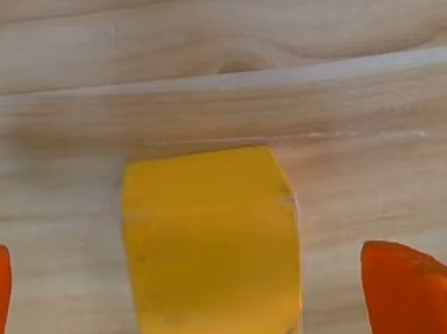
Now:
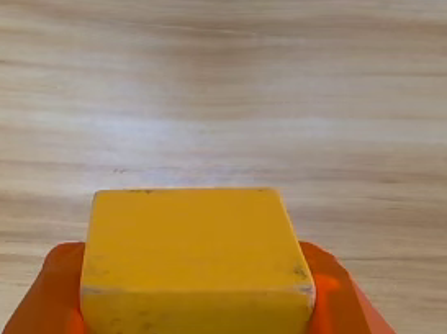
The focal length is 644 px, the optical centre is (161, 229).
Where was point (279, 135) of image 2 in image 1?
hidden
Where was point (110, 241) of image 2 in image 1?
moved
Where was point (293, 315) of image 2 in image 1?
moved
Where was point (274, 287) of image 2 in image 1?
moved
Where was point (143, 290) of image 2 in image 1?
moved
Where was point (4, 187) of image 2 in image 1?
out of view
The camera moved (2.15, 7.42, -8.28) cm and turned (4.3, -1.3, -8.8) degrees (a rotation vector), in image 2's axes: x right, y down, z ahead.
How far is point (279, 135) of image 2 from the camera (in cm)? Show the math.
Same point in image 1: hidden, so can't triangulate
Depth: about 27.3 cm
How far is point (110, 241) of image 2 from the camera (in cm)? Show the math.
Same point in image 1: it moved, so can't triangulate
Depth: about 12.8 cm
